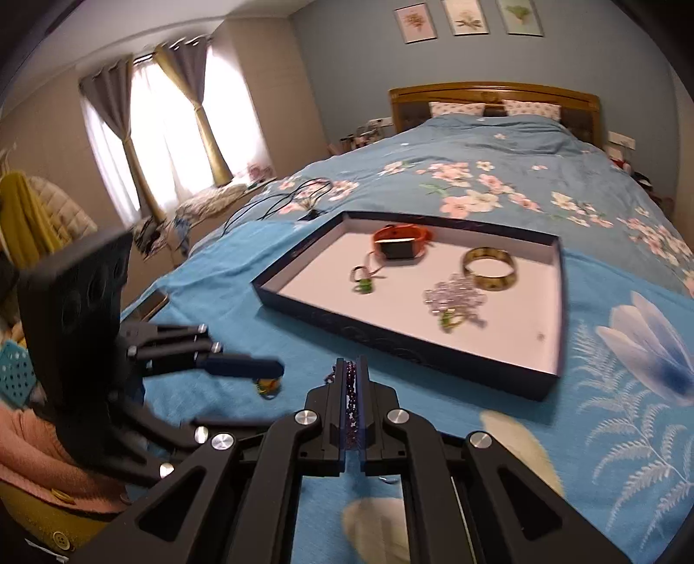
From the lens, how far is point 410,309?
0.782 ft

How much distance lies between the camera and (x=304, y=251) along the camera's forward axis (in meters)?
0.34

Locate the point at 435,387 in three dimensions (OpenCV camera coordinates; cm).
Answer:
(6.1, 6.1, 17.5)

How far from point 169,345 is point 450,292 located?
9.30 inches

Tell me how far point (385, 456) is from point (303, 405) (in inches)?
5.27

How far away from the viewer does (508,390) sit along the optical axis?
151mm

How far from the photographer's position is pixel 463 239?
29.1cm

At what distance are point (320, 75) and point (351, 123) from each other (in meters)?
0.70

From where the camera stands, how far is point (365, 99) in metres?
2.06

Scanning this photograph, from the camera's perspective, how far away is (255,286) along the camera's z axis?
0.28 m

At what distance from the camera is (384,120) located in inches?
83.38

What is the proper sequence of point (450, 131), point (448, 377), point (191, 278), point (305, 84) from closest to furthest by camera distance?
1. point (448, 377)
2. point (191, 278)
3. point (450, 131)
4. point (305, 84)

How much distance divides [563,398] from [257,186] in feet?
8.65

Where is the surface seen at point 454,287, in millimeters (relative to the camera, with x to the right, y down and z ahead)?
(99, -12, 236)

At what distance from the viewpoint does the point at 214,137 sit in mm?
1952

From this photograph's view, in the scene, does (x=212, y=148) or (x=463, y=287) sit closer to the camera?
(x=463, y=287)

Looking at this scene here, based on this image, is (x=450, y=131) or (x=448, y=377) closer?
(x=448, y=377)

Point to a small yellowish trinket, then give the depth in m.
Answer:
[267, 386], 0.199 m
